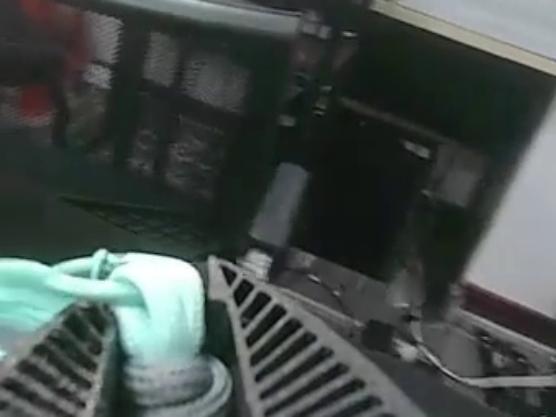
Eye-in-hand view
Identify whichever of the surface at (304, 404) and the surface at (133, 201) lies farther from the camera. The surface at (133, 201)
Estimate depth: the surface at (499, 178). 1.87 metres
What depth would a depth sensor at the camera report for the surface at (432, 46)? 1.72 metres
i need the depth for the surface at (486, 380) 1.73 metres
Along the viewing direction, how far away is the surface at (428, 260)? 2.07 metres
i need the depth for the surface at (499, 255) 2.01 metres
